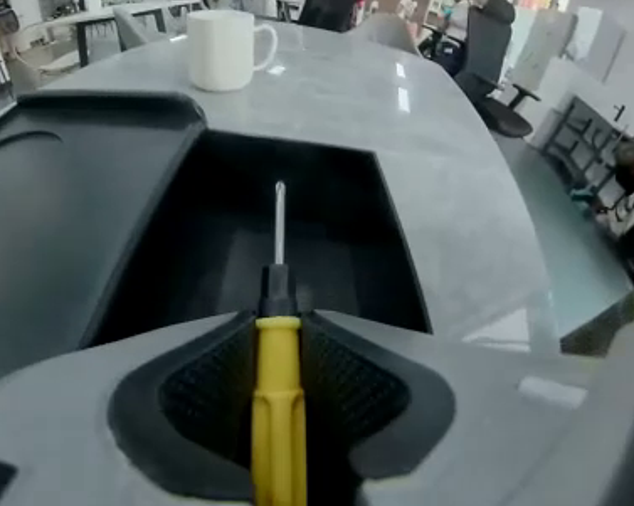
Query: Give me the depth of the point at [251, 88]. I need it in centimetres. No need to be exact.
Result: ~30 centimetres.
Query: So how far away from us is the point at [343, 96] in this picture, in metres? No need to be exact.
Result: ~0.33 metres.
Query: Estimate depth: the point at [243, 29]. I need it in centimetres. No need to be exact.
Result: ~22 centimetres.
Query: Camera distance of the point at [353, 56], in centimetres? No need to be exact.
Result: ~49 centimetres.
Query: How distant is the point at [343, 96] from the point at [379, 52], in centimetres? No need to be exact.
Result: ~41 centimetres.
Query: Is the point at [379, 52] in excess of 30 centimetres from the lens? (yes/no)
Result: Yes.
